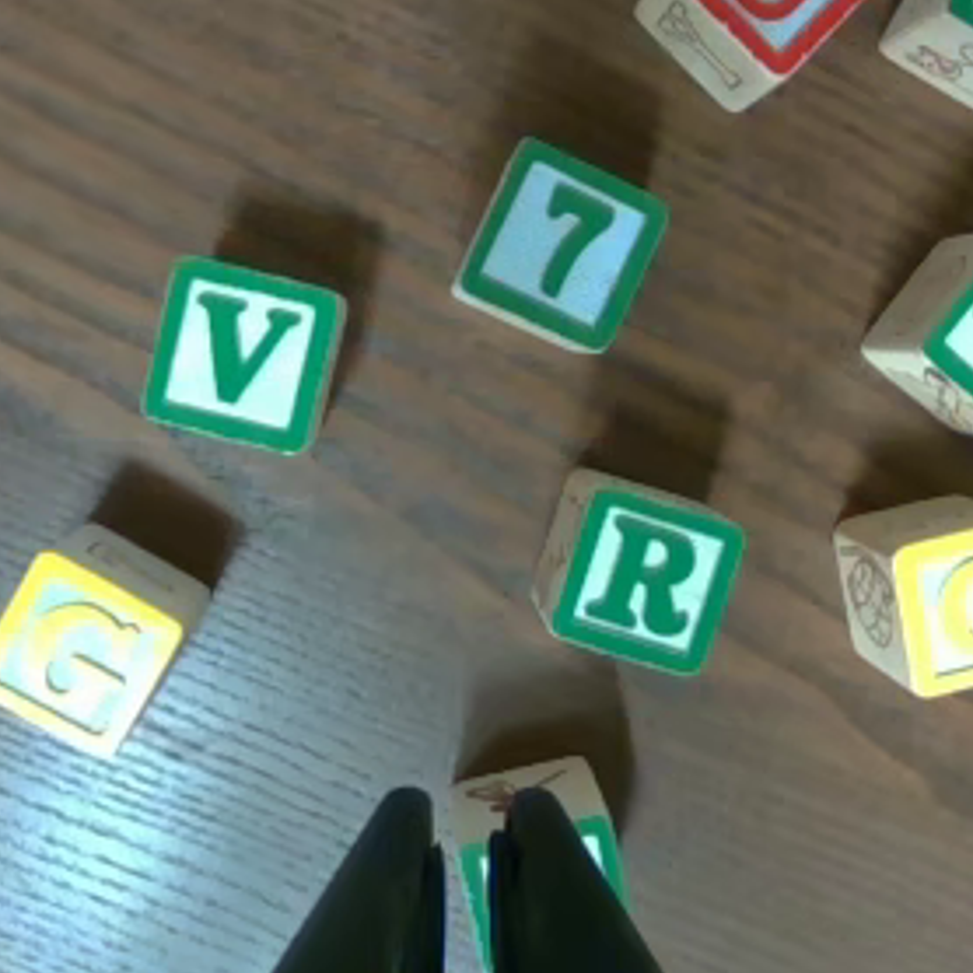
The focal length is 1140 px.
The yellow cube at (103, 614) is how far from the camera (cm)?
The depth is 20.5 centimeters.
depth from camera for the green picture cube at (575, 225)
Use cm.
About 20.2 centimeters from the camera.
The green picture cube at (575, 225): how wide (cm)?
About 2.9 centimeters across.
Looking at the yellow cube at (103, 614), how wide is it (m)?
My estimate is 0.029 meters.
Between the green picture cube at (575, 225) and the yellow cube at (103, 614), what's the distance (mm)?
Approximately 110 millimeters.
